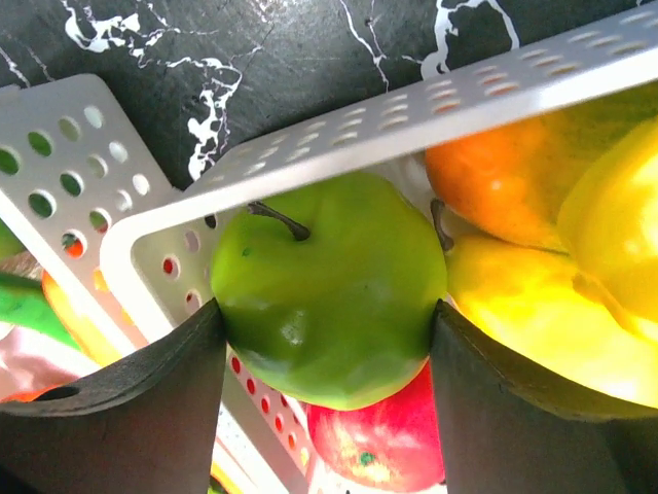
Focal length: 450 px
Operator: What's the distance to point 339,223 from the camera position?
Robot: Approx. 125mm
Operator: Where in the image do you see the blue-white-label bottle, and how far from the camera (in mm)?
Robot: No blue-white-label bottle in this image
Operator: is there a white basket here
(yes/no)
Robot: Yes
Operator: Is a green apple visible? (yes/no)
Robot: Yes
